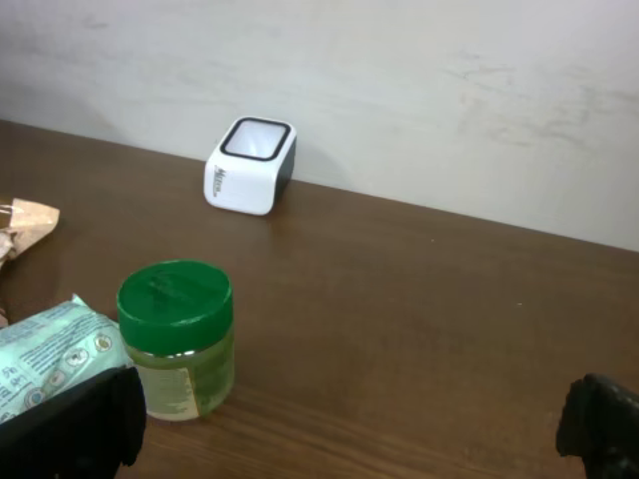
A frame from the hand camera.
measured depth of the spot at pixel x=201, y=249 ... 47.0 centimeters
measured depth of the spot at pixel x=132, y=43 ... 63.7 centimeters
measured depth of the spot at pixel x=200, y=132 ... 67.3 centimeters
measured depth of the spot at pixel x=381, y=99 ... 57.0 centimeters
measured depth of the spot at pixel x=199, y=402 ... 27.7 centimeters
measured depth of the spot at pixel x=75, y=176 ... 60.0 centimeters
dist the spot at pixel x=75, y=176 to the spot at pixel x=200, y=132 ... 18.2 centimeters
